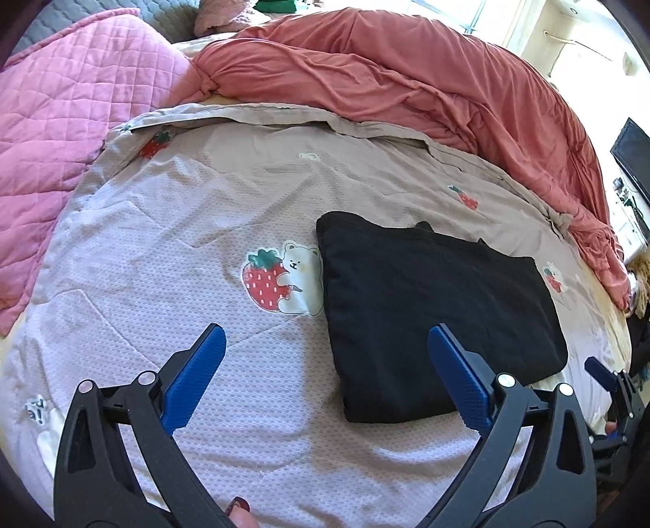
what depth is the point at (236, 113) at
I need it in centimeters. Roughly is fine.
~34 centimeters.
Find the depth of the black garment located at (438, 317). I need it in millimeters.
~235 millimeters.
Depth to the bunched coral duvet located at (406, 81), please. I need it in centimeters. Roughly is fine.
~44 centimeters.
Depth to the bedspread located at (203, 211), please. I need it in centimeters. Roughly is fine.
~27 centimeters.
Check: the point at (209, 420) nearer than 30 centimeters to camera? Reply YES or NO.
YES.
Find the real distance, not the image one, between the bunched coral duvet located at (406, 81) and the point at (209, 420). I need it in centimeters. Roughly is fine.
~67 centimeters.
